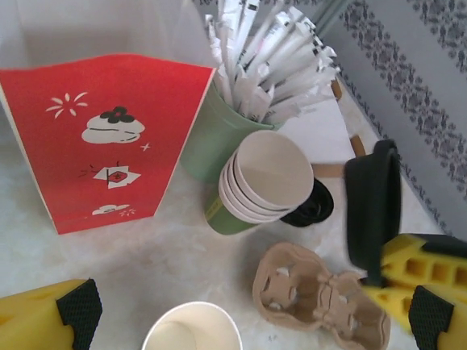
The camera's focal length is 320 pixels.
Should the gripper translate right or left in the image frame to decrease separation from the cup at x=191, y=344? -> left
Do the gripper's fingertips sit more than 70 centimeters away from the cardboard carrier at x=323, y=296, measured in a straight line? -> no
